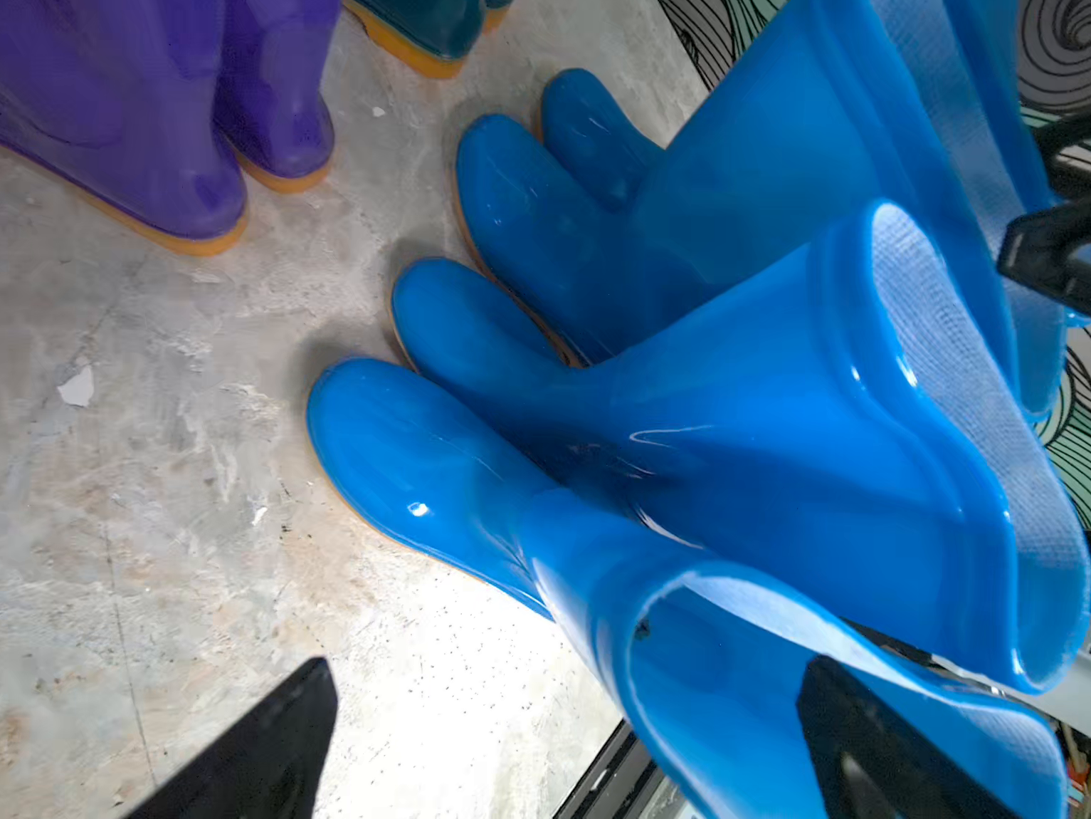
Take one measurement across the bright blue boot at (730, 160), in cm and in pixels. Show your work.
True size ≈ 32.1 cm
Opposite edges: (469, 130), (1050, 197)
Size in pixels = √((1050 - 469)² + (197 - 130)²) = 585 px
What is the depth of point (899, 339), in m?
0.127
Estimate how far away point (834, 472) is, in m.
0.173
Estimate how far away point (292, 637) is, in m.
0.297
